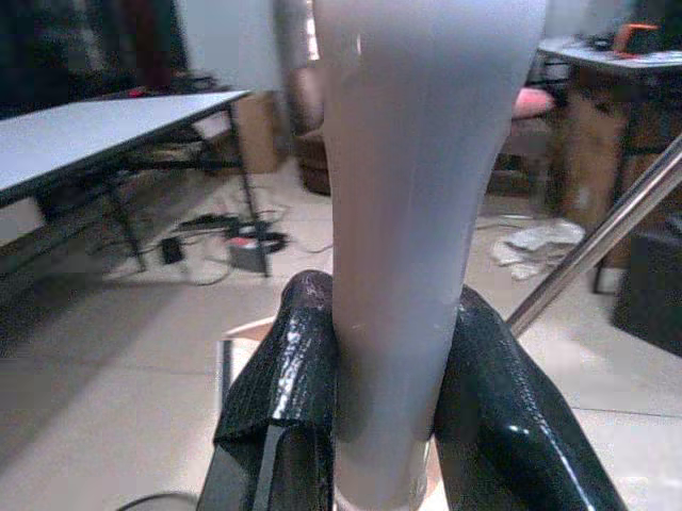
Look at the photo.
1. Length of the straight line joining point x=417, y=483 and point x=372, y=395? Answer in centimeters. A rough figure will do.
Roughly 4 cm.
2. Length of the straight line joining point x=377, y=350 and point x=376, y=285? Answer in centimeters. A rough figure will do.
Roughly 1 cm.
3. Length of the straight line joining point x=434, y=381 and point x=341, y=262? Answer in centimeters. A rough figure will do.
Roughly 3 cm.
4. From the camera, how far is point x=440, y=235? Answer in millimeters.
Roughly 59 mm.
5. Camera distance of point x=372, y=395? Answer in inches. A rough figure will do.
Roughly 3 in.
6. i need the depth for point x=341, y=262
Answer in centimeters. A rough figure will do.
Roughly 7 cm.
